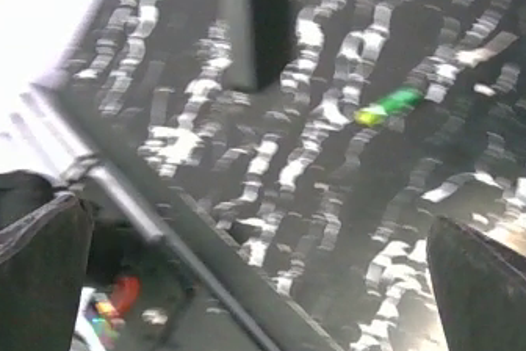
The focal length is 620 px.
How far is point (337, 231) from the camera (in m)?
0.437
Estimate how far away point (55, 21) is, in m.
0.736
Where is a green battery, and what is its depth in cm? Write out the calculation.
Location: (399, 101)
Edge pixels: (359, 121), (418, 92)
Span in the image = sqrt((418 - 359)^2 + (121 - 92)^2) = 66 px
Physical span: about 4.6 cm
Depth = focal length * physical span / span in the image = 620 * 4.6 / 66 = 43.2 cm
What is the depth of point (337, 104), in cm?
46.3
